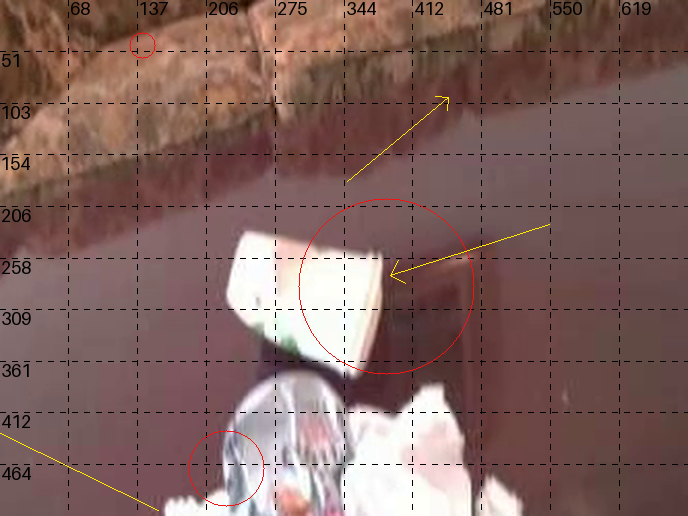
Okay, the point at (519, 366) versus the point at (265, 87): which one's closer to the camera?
point at (519, 366)

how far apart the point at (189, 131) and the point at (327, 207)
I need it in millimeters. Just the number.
582

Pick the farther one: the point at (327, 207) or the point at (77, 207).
point at (77, 207)

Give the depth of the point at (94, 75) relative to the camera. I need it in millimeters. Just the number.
1260

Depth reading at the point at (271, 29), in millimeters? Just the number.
1274

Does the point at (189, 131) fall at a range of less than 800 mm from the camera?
No

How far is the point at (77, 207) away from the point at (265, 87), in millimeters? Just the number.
528

